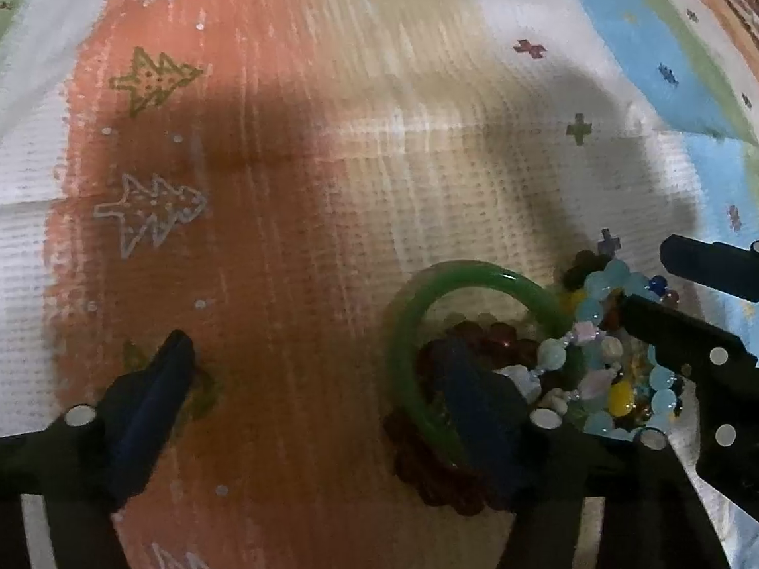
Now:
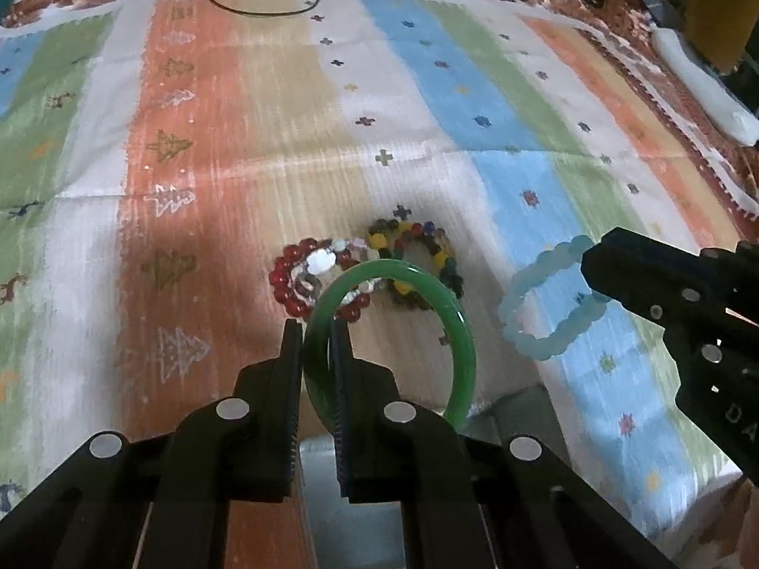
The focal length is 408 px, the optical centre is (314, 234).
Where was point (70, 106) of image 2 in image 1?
[3, 22]
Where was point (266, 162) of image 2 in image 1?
[363, 119]
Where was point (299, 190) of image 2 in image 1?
[435, 187]
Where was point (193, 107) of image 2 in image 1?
[205, 1]
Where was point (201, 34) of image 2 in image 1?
out of view
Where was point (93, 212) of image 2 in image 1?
[3, 245]
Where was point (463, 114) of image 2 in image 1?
[644, 58]
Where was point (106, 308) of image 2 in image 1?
hidden
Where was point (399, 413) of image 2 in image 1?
on the gripper
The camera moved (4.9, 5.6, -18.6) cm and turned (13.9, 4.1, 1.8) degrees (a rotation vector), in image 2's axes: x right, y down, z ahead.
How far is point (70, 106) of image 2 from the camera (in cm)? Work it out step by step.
In image 1: (3, 22)
Lens distortion: too large to triangulate
Depth by eye ≈ 38.1 cm
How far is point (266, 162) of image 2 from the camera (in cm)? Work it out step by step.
In image 1: (363, 119)
Lens distortion: small
Corrected for the turn = (363, 119) rotated by (-13.9, -4.1, -1.8) degrees = (330, 220)
Disparity in x = 330 - 266 = 64 px
Pixels from centre = 330 - 314 = 16 px
Depth = (focal length × move right - pixels from centre × move ahead) / disparity = (408 × 4.9 - 16 × (-18.6)) / 64 = (1999.2 - (-297.6)) / 64 = 2296.8 / 64 = 35.9 cm
